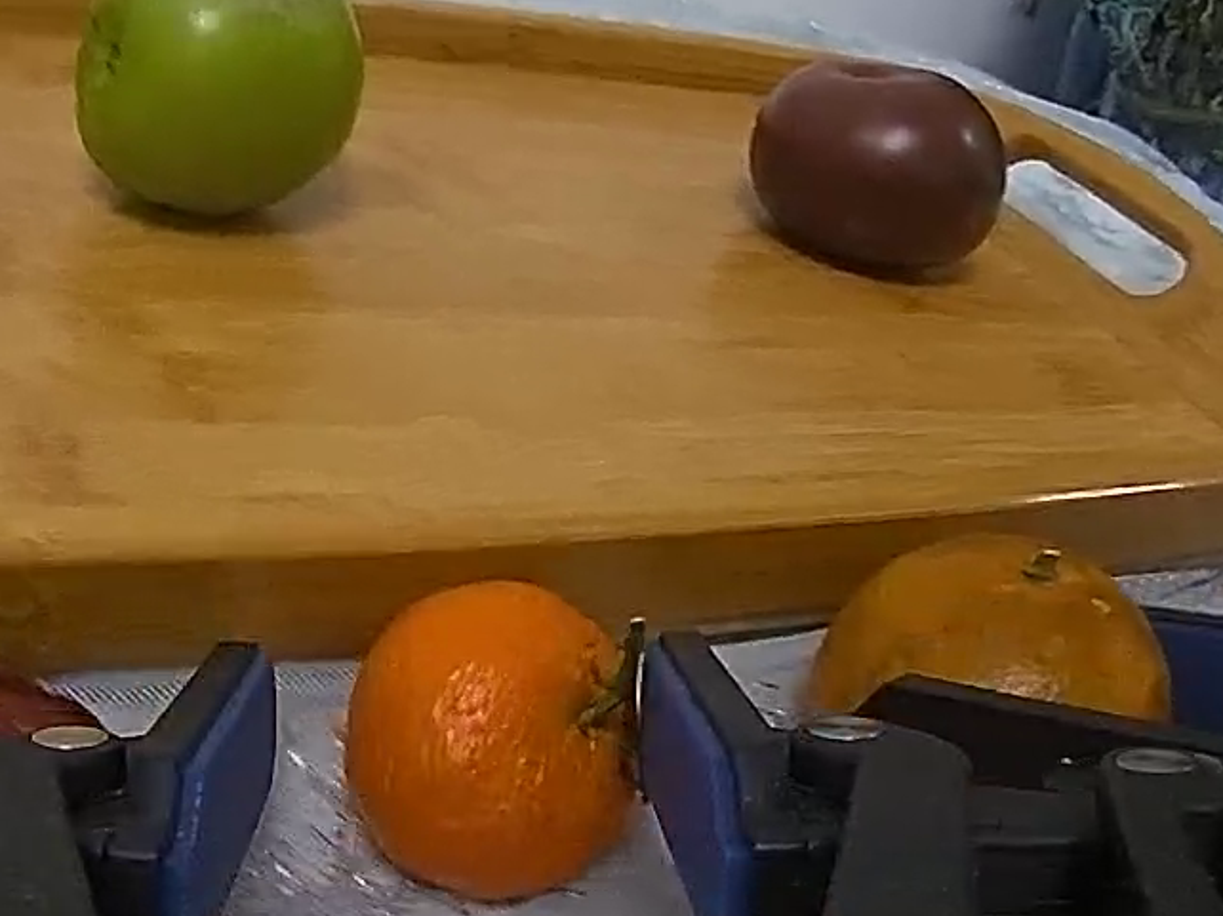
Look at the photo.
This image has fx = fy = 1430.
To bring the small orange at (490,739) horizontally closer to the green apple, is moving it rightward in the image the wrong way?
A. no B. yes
B
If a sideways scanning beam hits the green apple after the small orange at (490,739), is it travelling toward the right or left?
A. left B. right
A
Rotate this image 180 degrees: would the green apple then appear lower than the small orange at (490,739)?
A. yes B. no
A
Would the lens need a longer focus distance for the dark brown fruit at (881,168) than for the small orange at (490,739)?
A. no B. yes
B
